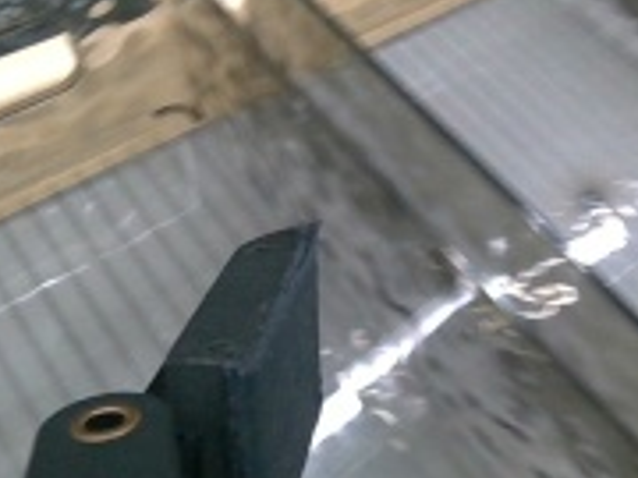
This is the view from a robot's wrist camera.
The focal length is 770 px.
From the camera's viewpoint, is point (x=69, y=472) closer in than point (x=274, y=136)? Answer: Yep
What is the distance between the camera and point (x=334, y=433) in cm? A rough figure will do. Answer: 24
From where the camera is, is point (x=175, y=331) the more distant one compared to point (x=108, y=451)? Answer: Yep
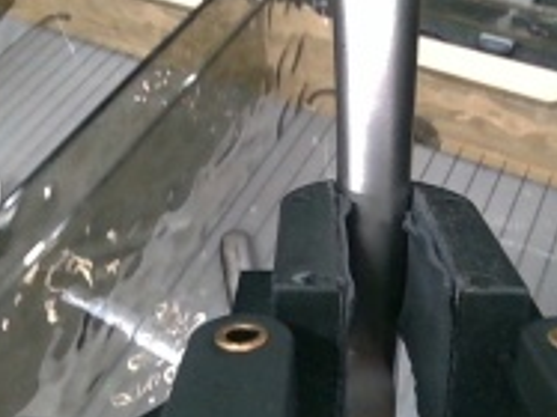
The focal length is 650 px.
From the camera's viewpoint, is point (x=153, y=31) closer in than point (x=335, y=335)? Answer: Nope
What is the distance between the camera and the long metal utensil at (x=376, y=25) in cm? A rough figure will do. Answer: 8
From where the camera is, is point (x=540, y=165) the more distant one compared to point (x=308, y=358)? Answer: Yep
